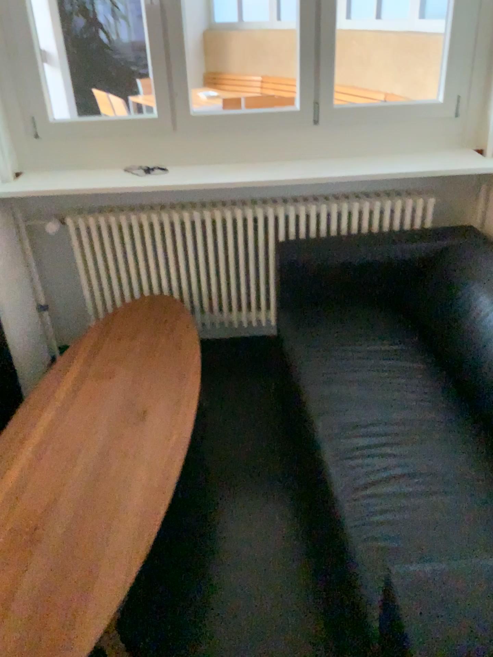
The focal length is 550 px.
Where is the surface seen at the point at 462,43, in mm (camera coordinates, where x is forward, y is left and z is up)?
(2414, -951, 1219)

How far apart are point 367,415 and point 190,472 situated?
760 millimetres

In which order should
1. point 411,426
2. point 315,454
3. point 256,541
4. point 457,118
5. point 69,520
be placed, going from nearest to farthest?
point 69,520 < point 411,426 < point 256,541 < point 315,454 < point 457,118

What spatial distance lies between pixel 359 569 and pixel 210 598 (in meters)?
0.57

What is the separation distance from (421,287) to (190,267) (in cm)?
104

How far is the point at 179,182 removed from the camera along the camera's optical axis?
234 cm

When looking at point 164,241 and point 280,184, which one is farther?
point 164,241

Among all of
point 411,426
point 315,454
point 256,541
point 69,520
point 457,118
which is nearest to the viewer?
point 69,520

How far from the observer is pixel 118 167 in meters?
2.50

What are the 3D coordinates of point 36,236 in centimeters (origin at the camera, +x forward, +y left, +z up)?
(251, 95, 39)

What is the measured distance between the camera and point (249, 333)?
276 cm

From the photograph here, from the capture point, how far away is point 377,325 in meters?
2.15

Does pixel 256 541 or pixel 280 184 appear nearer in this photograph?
pixel 256 541

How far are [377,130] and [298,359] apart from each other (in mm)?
1164

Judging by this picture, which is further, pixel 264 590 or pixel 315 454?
pixel 315 454

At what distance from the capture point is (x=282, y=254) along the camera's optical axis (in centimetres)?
222

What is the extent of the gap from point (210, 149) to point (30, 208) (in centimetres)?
83

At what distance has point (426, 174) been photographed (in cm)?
220

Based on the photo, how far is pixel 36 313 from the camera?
97.2 inches

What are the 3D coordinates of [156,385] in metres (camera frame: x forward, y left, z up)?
(1.89, 0.30, -0.22)

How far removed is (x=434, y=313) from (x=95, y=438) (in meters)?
1.30

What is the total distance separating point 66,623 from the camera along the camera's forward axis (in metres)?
1.15

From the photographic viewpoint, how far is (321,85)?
234 cm
